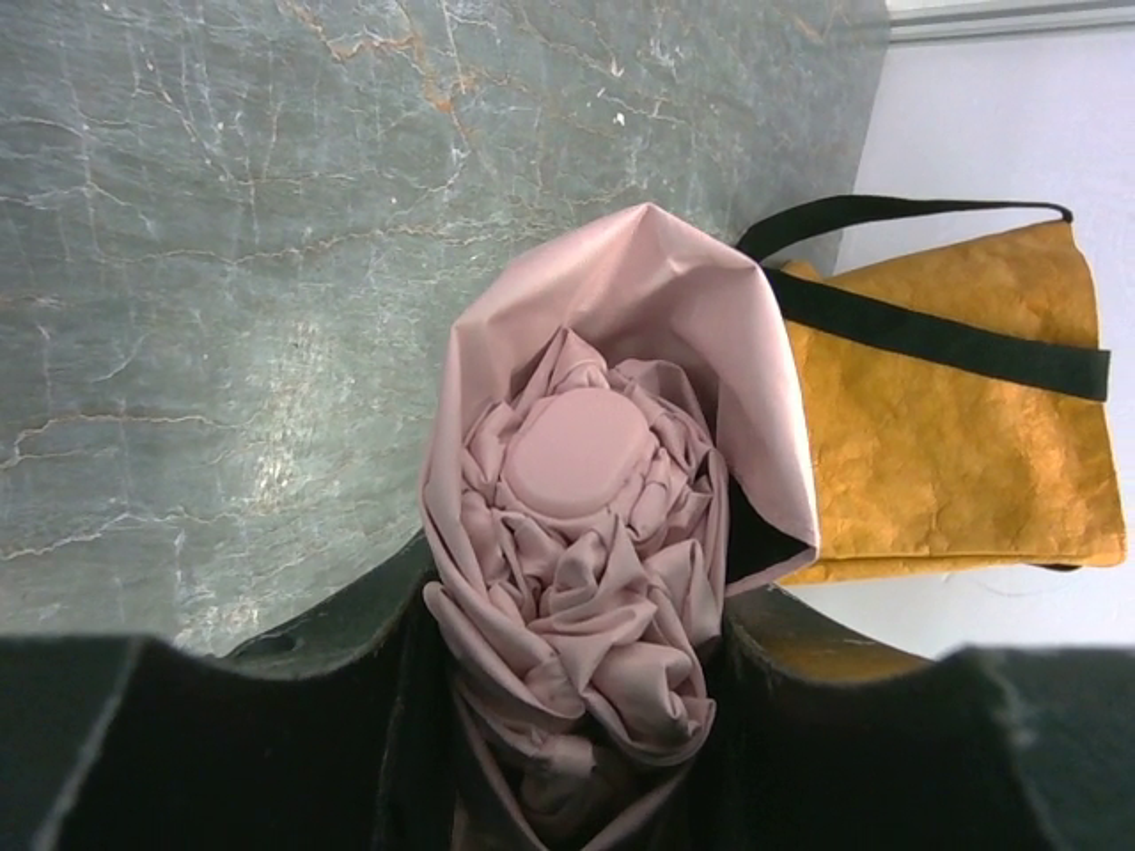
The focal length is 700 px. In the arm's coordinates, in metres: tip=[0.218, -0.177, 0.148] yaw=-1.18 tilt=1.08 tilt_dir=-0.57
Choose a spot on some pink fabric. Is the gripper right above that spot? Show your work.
Pink fabric: at (625, 350)
Spot straight below the gripper: (210, 413)
Offset right in the image ≈ -0.023 m (measured in the arm's xy plane; from this camera angle, the point appears right of the landing spot)
Offset up in the image ≈ 0.044 m
Image right, in the arm's axes = (cos(yaw), sin(yaw)) = (cos(-1.18), sin(-1.18)) = (0.381, -0.925)
Image up, in the arm's axes = (-sin(yaw), cos(yaw)) = (0.925, 0.381)
Move = offset right × image right + offset up × image up = -0.023 × (0.381, -0.925) + 0.044 × (0.925, 0.381) = (0.032, 0.038) m
Target = tip + move = (0.218, -0.177) + (0.032, 0.038) = (0.250, -0.139) m
Distance to move = √(0.032² + 0.038²) = 0.050 m
Lined up (within 0.02 m)? 0.050 ≥ 0.02, so no
